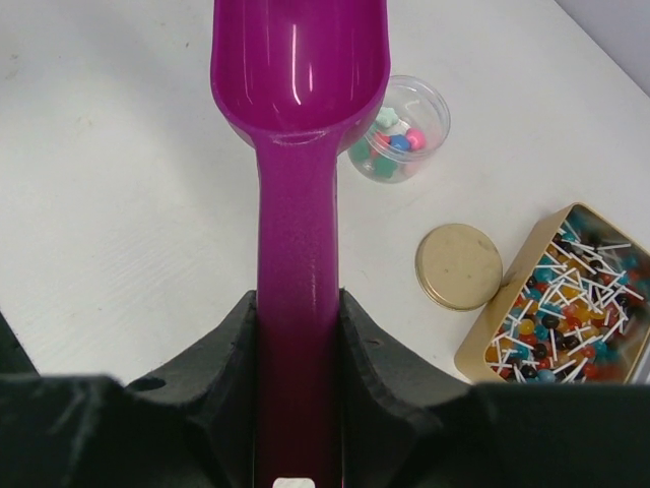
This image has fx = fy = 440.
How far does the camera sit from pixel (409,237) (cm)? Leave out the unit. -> 43.3
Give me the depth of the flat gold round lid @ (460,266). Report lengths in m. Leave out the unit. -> 0.422
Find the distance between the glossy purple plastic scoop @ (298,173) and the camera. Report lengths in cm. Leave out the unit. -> 12.1
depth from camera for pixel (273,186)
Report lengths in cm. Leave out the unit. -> 12.1
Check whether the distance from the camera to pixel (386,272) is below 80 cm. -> Yep
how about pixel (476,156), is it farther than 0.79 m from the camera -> Nope
